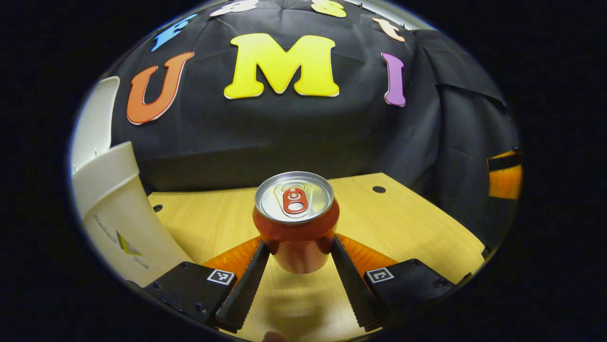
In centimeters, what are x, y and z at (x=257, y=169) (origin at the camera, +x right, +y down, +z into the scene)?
(-14.9, -2.2, 48.4)

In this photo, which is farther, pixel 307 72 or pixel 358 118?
pixel 358 118

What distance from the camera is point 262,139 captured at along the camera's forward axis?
438 mm

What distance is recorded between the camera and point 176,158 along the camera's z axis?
1.225 ft

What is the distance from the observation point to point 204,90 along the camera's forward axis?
314 mm

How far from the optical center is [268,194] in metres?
0.103

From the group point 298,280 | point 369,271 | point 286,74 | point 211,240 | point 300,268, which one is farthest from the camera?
point 286,74

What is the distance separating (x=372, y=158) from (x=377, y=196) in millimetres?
200

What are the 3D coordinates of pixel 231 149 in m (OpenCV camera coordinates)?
(-0.216, -0.088, 0.423)

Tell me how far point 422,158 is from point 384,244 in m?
0.623

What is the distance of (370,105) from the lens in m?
0.458

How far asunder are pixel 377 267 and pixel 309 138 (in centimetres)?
45.2

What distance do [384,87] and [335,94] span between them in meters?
0.223

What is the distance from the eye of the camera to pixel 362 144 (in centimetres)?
53.1

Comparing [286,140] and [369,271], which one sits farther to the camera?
[286,140]

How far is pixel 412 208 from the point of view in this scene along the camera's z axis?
0.391 meters

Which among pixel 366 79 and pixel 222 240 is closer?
pixel 222 240

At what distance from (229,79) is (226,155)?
0.884 feet

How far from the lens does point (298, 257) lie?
0.341 ft

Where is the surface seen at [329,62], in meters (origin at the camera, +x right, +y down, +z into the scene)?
(0.091, -0.423, 0.363)

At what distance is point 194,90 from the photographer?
30.4cm

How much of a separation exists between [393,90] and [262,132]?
0.536 m

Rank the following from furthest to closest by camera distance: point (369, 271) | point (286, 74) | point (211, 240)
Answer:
point (286, 74), point (211, 240), point (369, 271)
